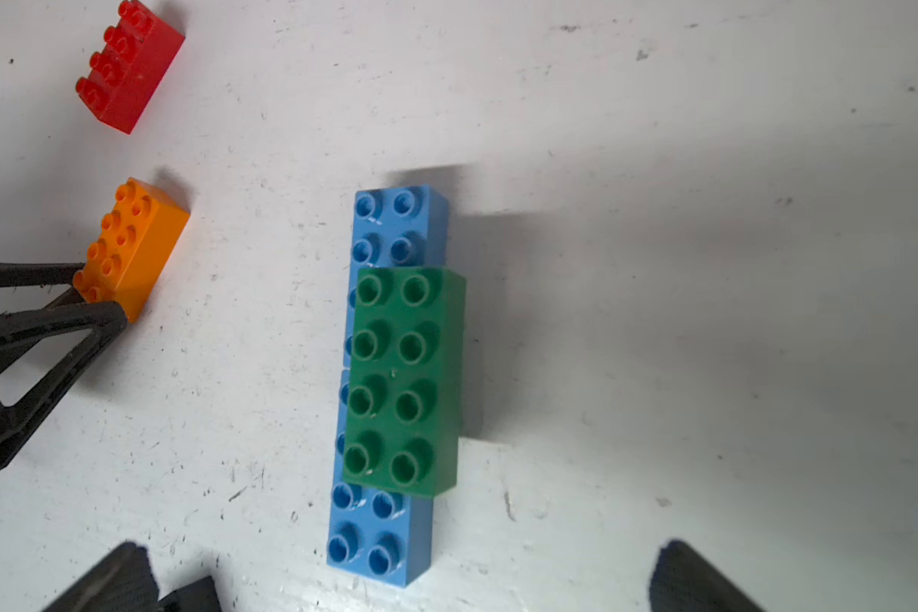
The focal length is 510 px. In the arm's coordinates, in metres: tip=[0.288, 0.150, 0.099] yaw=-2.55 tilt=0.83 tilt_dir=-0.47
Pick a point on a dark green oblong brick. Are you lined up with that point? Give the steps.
Dark green oblong brick: at (406, 381)
Going straight down, the gripper lands at: (527, 500)
Gap right in the image ~ -0.024 m
Gap up in the image ~ 0.036 m
Image right, in the arm's axes = (cos(yaw), sin(yaw)) = (cos(-2.55), sin(-2.55)) = (-0.830, -0.558)
Image up, in the arm's axes = (-sin(yaw), cos(yaw)) = (0.558, -0.830)
Move = gap right * image right + gap up * image up = -0.024 * (-0.830, -0.558) + 0.036 * (0.558, -0.830) = (0.040, -0.016) m
Goal = tip + move = (0.288, 0.150) + (0.040, -0.016) = (0.328, 0.134) m
Length of the move = sqrt(0.040**2 + (-0.016)**2) = 0.043 m
Lined up (within 0.02 m)? 0.043 >= 0.02, so no
